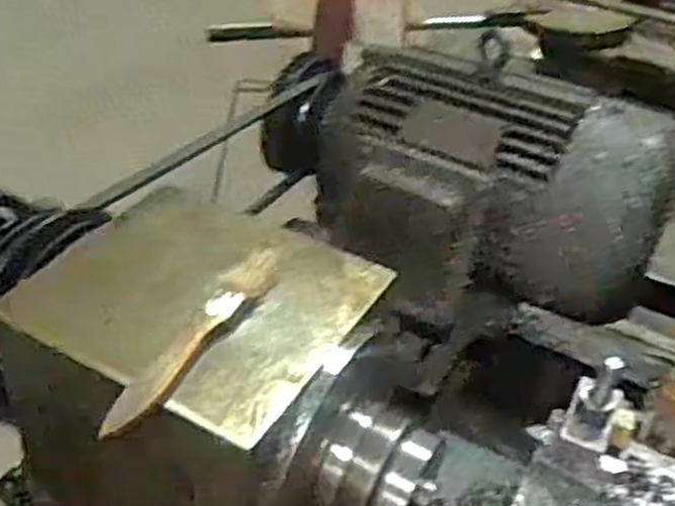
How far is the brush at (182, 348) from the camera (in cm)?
41.1
